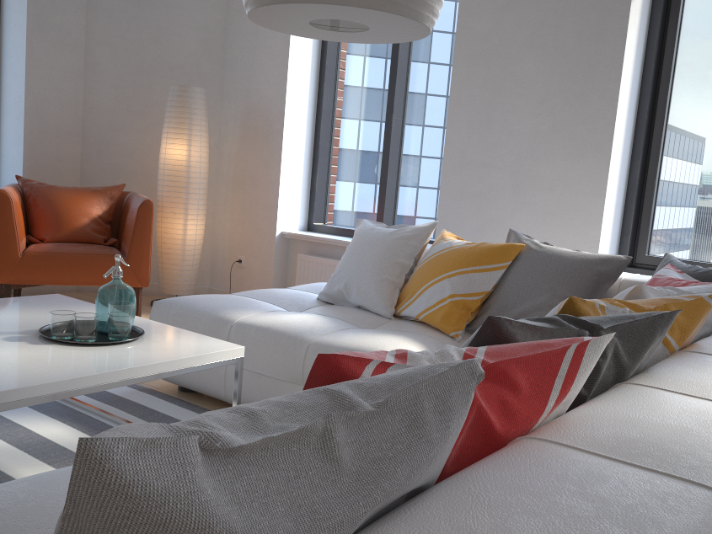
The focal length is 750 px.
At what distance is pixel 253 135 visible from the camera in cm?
543

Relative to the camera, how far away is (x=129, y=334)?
7.88 feet

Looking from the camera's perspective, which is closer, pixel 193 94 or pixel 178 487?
pixel 178 487

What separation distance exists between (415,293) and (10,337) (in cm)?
162

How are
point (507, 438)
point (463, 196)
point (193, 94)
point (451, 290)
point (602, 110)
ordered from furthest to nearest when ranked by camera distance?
point (193, 94) > point (463, 196) > point (602, 110) > point (451, 290) > point (507, 438)

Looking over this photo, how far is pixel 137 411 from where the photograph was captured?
3.03 metres

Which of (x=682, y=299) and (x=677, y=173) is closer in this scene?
(x=682, y=299)

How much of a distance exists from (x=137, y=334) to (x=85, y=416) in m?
0.65

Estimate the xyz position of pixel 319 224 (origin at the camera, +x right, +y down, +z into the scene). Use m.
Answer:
(-0.27, -0.32, 5.58)

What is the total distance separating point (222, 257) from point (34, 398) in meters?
3.83

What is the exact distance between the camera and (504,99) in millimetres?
4261

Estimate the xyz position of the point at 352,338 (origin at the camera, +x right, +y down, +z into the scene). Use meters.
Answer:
(-0.01, 0.27, 2.82)

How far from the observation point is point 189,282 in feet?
17.4

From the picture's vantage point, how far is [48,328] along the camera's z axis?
96.8 inches

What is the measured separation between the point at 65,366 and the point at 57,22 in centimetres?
395

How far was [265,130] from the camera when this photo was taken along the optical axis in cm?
535

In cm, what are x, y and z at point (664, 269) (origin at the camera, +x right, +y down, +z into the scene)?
(109, 1, 265)

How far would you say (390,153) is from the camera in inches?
203

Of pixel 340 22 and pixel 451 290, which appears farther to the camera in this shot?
pixel 451 290

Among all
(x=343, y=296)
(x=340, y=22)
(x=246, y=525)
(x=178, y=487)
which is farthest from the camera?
(x=343, y=296)

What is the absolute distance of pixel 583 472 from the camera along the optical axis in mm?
829

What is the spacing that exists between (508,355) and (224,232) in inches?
187

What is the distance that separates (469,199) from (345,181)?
1360 mm
